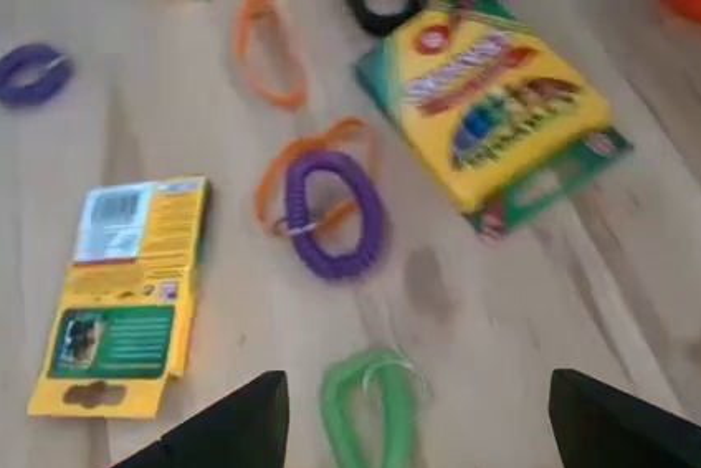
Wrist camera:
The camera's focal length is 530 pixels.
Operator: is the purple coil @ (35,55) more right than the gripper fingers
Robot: no
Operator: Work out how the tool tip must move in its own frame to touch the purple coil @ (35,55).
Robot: left by 23.1 centimeters; up by 8.1 centimeters; forward by 27.2 centimeters
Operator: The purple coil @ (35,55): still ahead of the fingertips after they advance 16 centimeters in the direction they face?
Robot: yes
